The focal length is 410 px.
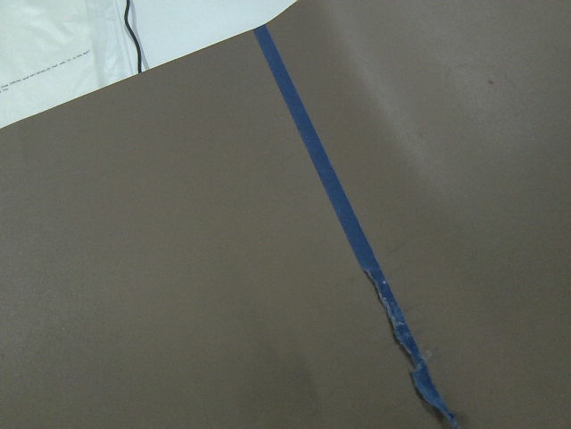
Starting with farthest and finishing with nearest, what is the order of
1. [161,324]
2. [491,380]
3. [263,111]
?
[263,111]
[161,324]
[491,380]

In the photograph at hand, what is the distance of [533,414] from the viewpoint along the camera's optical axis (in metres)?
0.200

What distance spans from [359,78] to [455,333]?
17.4 cm

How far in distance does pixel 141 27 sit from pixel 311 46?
0.273 m

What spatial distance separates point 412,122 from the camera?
266mm

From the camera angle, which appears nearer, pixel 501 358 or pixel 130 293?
pixel 501 358

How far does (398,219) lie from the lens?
0.245m

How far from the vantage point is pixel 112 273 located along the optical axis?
10.21 inches

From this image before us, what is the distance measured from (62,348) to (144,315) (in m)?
0.053

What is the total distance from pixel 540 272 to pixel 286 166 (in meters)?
0.157

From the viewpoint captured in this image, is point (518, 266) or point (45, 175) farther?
point (45, 175)

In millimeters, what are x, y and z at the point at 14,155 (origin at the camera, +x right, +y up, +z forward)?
(-199, 45, 303)

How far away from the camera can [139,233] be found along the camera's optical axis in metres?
0.266

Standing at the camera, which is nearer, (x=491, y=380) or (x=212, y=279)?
(x=491, y=380)

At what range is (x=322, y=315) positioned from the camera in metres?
0.232

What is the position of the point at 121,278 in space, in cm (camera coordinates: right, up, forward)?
(-10.2, -3.8, 25.7)

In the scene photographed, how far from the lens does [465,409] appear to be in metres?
0.205

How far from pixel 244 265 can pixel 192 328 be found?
4.7 centimetres

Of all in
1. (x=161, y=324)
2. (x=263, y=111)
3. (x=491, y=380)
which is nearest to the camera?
(x=491, y=380)

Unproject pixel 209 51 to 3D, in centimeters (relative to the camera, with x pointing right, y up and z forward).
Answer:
(-5.8, 12.4, 31.2)

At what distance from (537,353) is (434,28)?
0.716 ft

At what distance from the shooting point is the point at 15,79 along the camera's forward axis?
476 millimetres

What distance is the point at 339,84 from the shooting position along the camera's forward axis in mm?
285
